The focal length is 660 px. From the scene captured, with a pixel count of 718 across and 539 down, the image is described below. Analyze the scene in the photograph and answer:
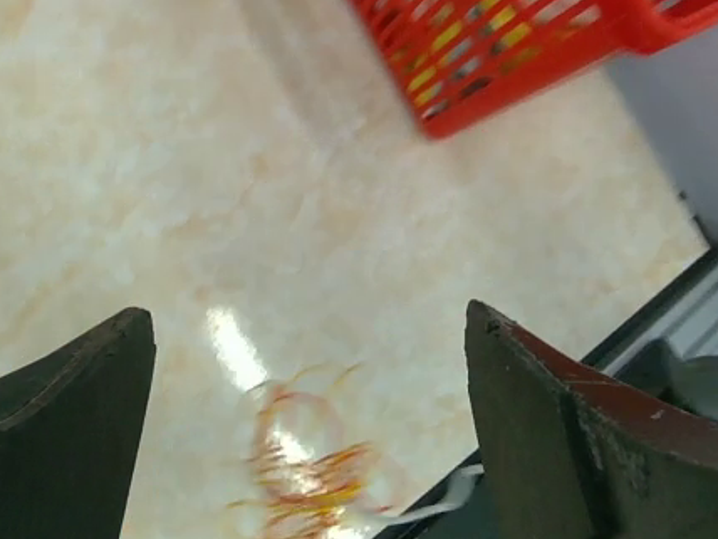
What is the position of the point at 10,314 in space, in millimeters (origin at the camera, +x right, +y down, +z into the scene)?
(-217, 28, 392)

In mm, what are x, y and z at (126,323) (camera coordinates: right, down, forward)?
(-46, 11, 127)

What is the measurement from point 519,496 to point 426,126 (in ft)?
1.571

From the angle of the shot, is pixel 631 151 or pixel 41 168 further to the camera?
pixel 631 151

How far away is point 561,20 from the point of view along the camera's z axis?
0.408 meters

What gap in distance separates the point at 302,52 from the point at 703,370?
15.41 inches

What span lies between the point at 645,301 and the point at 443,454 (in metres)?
0.282

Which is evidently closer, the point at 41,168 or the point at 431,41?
the point at 41,168

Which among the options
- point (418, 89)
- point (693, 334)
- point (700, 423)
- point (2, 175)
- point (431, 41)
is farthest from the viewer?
point (693, 334)

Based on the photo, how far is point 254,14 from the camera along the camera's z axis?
0.527 meters

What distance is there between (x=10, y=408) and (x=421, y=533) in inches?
17.77

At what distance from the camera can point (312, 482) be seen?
46.2 centimetres

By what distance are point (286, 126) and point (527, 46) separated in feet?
0.624

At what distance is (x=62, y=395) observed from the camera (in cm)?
9.2

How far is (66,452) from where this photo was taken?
0.308 ft

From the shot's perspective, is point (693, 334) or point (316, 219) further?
point (693, 334)

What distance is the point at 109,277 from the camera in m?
0.426

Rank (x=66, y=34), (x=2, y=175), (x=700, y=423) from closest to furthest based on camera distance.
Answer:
1. (x=700, y=423)
2. (x=2, y=175)
3. (x=66, y=34)

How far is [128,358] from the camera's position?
12.5cm

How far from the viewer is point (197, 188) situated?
46.9 cm

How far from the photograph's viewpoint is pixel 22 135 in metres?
0.418

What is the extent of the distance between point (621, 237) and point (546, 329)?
147mm

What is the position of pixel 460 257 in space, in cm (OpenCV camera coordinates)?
(8.5, -1.1, 56.8)
